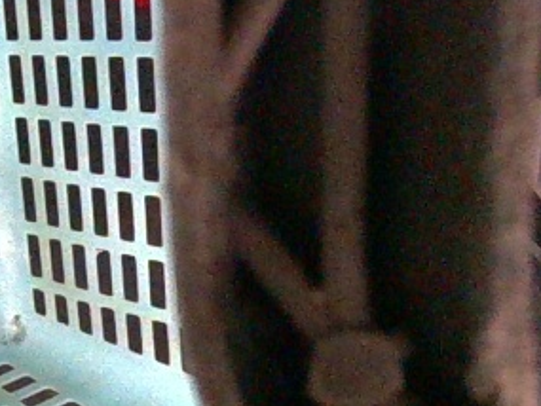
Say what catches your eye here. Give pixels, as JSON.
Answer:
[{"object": "ribbed brown-grey handle", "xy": [369, 245]}]

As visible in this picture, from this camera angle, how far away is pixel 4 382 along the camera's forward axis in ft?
1.074

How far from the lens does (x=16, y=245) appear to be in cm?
33.5

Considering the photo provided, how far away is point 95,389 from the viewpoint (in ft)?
1.038

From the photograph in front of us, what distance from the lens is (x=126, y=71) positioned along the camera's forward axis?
28.0 cm

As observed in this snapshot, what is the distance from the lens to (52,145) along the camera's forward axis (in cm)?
31.2

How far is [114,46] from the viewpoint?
0.279m

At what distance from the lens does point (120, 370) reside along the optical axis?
32.0cm

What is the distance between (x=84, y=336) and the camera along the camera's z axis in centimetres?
33.0
